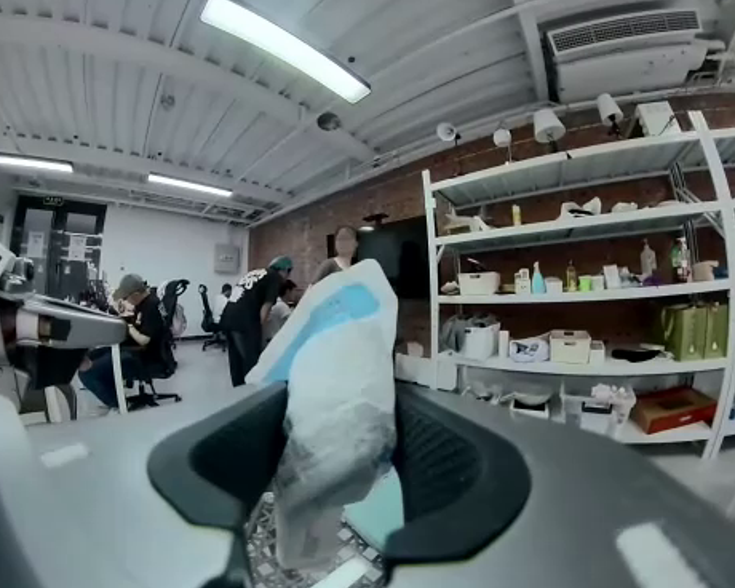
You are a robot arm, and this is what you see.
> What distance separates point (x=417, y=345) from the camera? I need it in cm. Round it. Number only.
253
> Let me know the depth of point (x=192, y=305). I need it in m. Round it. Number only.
4.21
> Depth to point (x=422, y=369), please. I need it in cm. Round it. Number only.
249
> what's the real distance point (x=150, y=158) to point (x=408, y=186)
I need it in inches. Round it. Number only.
137
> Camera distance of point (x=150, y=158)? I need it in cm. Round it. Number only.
221
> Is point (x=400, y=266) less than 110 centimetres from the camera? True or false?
false
